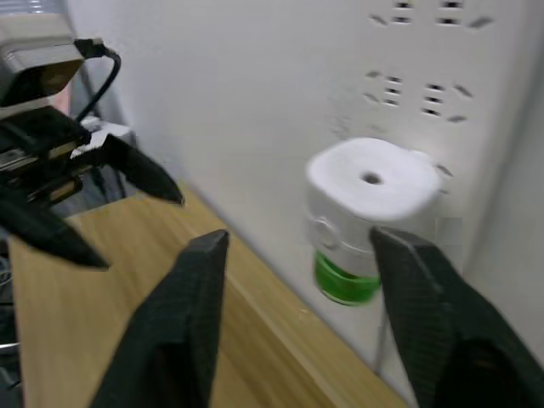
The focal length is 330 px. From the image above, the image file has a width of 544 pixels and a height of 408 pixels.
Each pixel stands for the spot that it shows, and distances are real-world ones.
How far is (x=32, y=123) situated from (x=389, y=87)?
0.721ft

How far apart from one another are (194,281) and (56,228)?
0.152 metres

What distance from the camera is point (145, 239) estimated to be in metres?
0.560

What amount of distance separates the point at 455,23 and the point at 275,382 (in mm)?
353

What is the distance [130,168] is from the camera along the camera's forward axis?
247 mm

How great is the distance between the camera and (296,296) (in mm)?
467

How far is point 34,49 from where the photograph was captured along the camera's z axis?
0.559ft

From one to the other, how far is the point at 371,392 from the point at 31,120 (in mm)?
380

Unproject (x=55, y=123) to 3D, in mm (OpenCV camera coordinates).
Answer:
(-139, -54, 213)

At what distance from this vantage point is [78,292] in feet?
1.544

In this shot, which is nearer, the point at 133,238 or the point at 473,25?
the point at 473,25

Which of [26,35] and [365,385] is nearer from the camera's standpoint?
[26,35]

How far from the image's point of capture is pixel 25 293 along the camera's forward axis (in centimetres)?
47.3

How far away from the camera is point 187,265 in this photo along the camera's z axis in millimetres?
74

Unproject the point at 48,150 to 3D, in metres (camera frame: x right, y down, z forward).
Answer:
(-0.139, -0.035, 0.205)

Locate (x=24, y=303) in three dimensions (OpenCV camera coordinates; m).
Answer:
(-0.343, 0.133, 0.459)

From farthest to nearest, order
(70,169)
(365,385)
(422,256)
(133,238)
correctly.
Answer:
(133,238) > (365,385) > (70,169) > (422,256)

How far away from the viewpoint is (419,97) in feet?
0.618

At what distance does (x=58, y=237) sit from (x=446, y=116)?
22.2 cm

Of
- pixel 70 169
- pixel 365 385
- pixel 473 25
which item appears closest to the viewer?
pixel 473 25

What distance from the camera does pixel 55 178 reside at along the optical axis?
0.216 meters

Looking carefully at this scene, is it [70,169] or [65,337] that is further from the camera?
[65,337]

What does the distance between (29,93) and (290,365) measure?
34.5 centimetres
